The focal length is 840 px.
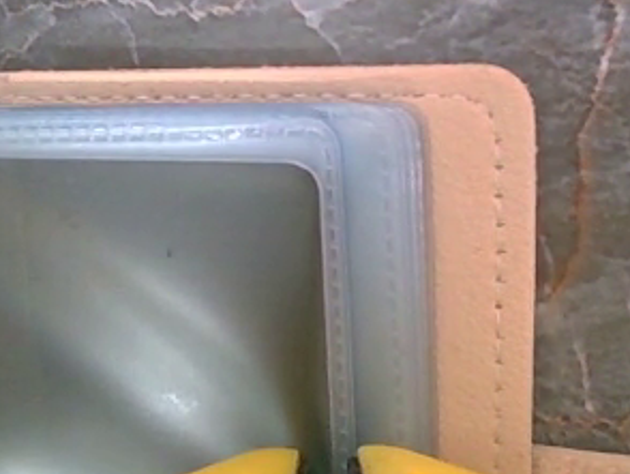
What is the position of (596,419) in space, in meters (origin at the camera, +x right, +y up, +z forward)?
(0.030, -0.019, 0.090)

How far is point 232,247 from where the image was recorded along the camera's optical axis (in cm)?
9.1

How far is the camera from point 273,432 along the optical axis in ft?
0.31

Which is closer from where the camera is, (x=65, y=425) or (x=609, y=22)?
(x=609, y=22)

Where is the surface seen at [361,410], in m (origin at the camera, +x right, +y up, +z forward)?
(0.005, -0.018, 0.092)

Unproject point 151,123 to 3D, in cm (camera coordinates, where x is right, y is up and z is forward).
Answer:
(-1.8, 1.2, 9.1)

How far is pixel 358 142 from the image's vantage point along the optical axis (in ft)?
0.28

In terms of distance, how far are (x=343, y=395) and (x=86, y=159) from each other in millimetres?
39

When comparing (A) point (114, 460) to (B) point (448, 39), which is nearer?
(B) point (448, 39)

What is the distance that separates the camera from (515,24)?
79 mm

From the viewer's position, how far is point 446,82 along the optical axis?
8.2cm

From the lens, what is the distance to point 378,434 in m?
0.09

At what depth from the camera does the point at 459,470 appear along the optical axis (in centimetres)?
8.3

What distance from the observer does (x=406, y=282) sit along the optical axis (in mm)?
86

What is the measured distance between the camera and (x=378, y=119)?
0.273 ft

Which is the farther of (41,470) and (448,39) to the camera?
(41,470)

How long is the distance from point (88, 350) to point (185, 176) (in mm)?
25

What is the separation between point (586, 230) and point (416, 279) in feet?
0.06
